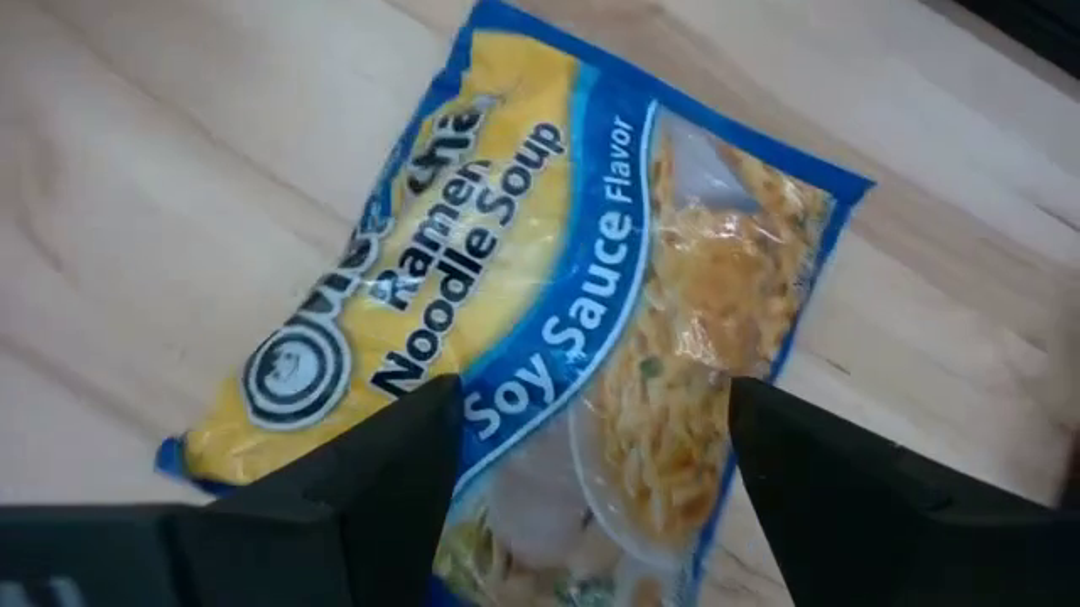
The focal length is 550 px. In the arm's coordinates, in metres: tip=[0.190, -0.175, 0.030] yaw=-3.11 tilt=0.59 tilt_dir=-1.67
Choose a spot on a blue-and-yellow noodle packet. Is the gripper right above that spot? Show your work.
Blue-and-yellow noodle packet: at (540, 321)
Spot straight below the gripper: (594, 399)
Offset right in the image ≈ -0.011 m
Offset up in the image ≈ 0.016 m
Image right, in the arm's axes = (cos(yaw), sin(yaw)) = (cos(-3.11), sin(-3.11)) = (-1.000, -0.032)
Image up, in the arm's axes = (-sin(yaw), cos(yaw)) = (0.032, -1.000)
Move = offset right × image right + offset up × image up = -0.011 × (-1.000, -0.032) + 0.016 × (0.032, -1.000) = (0.012, -0.016) m
Goal = tip + move = (0.190, -0.175) + (0.012, -0.016) = (0.202, -0.191) m
Distance to move = √(0.012² + (-0.016)²) = 0.02000 m
Lined up (within 0.02 m)? 0.02000 ≥ 0.02, so no
